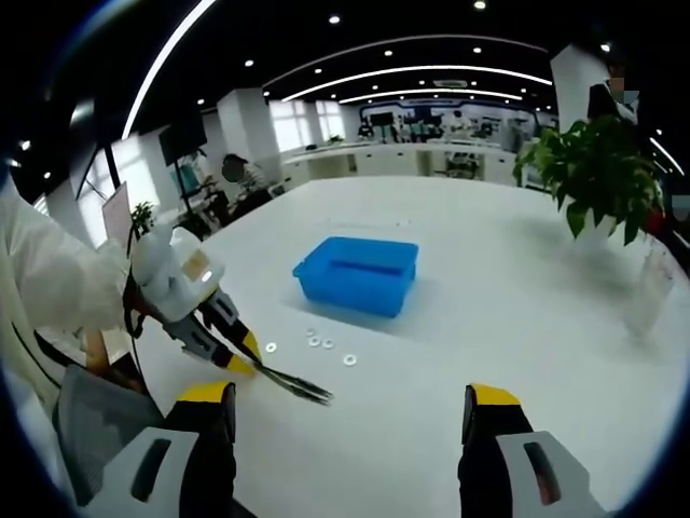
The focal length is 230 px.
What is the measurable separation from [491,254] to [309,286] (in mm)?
341

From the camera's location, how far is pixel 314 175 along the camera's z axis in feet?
10.043

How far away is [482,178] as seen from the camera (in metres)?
2.081

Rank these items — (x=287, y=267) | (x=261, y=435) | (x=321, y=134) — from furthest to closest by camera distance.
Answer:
1. (x=321, y=134)
2. (x=287, y=267)
3. (x=261, y=435)

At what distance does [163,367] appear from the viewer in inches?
10.48

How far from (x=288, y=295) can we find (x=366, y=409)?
236mm

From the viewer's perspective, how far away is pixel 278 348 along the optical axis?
0.286 meters

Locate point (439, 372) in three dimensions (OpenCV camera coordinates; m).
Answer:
(0.100, 0.106, 0.220)

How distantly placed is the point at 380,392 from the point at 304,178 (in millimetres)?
3312

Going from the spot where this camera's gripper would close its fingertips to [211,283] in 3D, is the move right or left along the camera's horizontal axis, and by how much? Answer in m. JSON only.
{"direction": "left", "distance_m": 0.114}

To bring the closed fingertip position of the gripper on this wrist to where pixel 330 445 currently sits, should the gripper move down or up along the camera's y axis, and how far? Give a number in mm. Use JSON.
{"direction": "down", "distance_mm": 100}

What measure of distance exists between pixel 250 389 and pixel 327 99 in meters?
6.608

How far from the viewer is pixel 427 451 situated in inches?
6.03

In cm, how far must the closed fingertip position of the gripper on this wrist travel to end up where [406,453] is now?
11.5

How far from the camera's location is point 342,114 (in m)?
4.977

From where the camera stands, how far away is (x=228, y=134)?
3052 mm

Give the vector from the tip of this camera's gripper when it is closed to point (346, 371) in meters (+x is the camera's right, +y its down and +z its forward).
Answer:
(-0.005, 0.047, 0.119)

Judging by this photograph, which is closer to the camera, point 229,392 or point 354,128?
point 229,392

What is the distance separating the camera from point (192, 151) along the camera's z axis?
1.277 meters

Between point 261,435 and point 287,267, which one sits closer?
point 261,435

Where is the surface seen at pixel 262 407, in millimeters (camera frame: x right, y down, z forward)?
(-96, 148, 215)

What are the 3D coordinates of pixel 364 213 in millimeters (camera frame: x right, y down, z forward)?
(49, -179, 628)

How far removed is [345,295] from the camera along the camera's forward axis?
12.36 inches

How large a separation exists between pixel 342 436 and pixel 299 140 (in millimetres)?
5900

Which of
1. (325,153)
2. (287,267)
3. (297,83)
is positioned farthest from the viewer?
(297,83)

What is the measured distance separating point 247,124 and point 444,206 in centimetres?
386.8

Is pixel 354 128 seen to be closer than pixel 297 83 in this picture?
No
